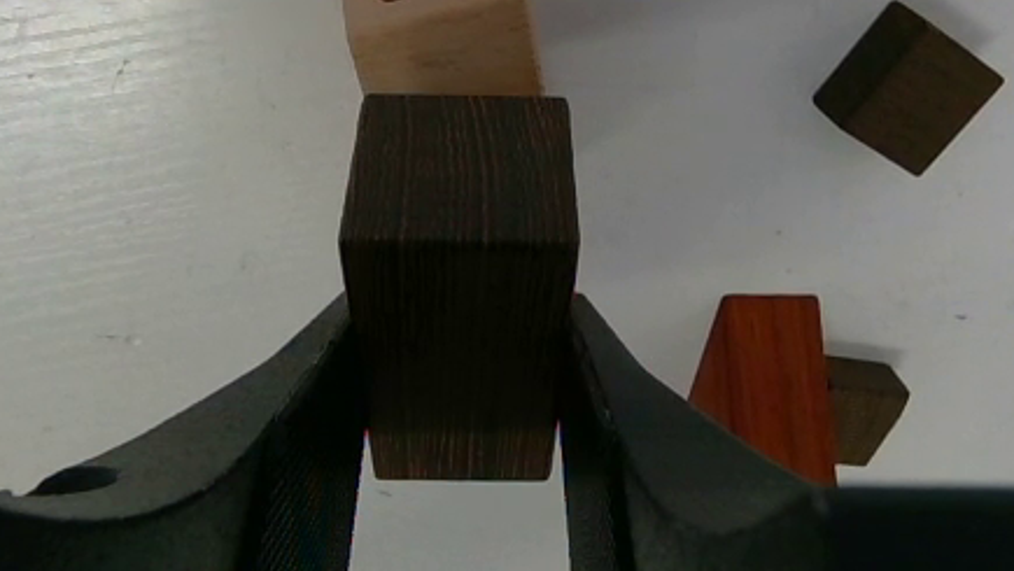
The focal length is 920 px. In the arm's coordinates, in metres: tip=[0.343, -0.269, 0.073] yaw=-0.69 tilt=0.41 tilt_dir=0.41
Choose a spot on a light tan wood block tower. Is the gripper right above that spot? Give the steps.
Light tan wood block tower: at (434, 3)
Going straight down, the gripper lands at: (464, 302)
Gap right in the image ~ -0.001 m
Gap up in the image ~ 0.043 m
Image right, in the arm's axes = (cos(yaw), sin(yaw)) = (cos(-0.69), sin(-0.69)) = (0.771, -0.637)
Image up, in the arm's axes = (-sin(yaw), cos(yaw)) = (0.637, 0.771)
Move = gap right * image right + gap up * image up = -0.001 * (0.771, -0.637) + 0.043 * (0.637, 0.771) = (0.027, 0.034) m
Goal = tip + move = (0.343, -0.269) + (0.027, 0.034) = (0.370, -0.235) m
Length of the move = sqrt(0.027**2 + 0.034**2) = 0.043 m
Lined up (within 0.02 m)? 0.043 >= 0.02, so no
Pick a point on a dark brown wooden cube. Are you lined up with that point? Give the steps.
Dark brown wooden cube: at (458, 248)
Going straight down, the gripper lands at: (464, 302)
Gap right in the image ~ -0.004 m
Gap up in the image ~ 0.027 m
Image right, in the arm's axes = (cos(yaw), sin(yaw)) = (cos(-0.69), sin(-0.69)) = (0.771, -0.637)
Image up, in the arm's axes = (-sin(yaw), cos(yaw)) = (0.637, 0.771)
Move = gap right * image right + gap up * image up = -0.004 * (0.771, -0.637) + 0.027 * (0.637, 0.771) = (0.014, 0.023) m
Goal = tip + move = (0.343, -0.269) + (0.014, 0.023) = (0.357, -0.246) m
Length of the move = sqrt(0.014**2 + 0.023**2) = 0.027 m
Lined up (within 0.02 m)? 0.027 >= 0.02, so no
